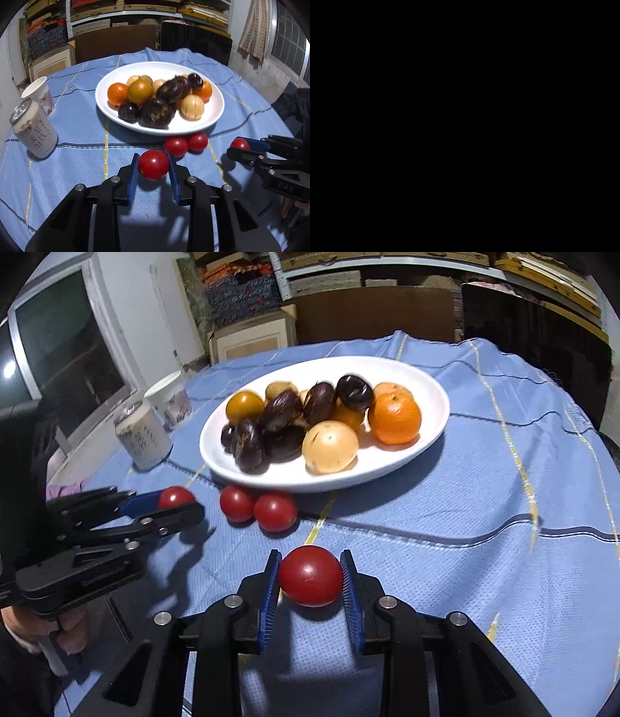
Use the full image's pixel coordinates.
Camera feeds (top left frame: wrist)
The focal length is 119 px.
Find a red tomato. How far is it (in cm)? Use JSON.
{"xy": [153, 165], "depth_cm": 9.9}
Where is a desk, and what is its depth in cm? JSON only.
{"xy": [81, 124], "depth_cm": 18.6}
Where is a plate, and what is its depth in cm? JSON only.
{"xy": [217, 108], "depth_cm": 19.4}
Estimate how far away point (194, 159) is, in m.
0.156
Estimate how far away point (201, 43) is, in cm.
167.7
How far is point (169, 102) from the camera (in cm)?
16.8
